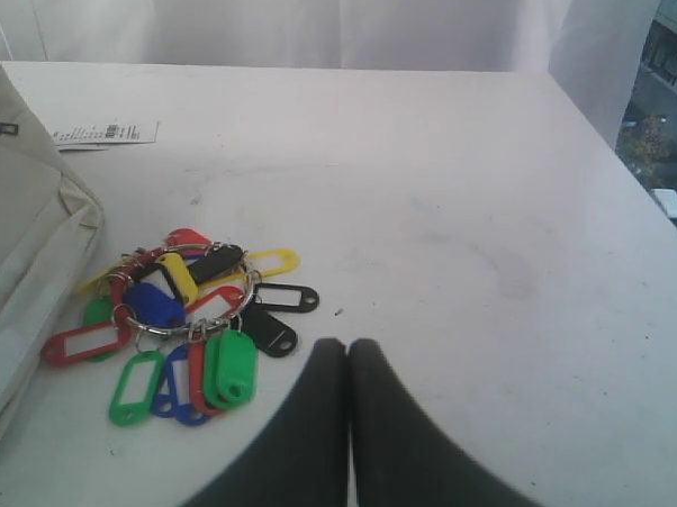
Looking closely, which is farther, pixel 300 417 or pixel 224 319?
pixel 224 319

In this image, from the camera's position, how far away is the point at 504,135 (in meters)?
0.57

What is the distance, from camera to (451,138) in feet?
1.83

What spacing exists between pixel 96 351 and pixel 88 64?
1.647 feet

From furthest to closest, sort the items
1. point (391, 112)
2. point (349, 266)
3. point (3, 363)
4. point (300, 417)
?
1. point (391, 112)
2. point (349, 266)
3. point (3, 363)
4. point (300, 417)

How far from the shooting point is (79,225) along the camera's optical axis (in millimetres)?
367

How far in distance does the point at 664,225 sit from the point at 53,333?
1.465 feet

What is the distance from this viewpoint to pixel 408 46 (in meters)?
0.72

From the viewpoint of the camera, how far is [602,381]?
0.32 metres

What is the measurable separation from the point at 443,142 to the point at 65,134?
1.199ft

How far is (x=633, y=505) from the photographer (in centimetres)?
26.2

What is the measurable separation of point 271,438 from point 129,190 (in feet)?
1.37

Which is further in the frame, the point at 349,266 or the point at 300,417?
the point at 349,266

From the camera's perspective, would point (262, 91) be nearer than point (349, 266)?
No

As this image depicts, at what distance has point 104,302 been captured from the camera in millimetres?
337

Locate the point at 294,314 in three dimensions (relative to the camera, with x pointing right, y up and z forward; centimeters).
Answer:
(-2.8, -3.8, 35.2)

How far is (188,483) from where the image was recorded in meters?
0.26

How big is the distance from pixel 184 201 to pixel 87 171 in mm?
102

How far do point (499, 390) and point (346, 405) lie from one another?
0.24 metres

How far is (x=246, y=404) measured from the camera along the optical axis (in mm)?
297

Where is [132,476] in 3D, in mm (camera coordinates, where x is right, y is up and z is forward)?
(-96, -103, 263)

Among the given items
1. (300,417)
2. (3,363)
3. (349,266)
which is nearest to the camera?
(300,417)

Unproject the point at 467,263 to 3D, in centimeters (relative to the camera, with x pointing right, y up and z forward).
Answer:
(9.2, -0.7, 39.9)
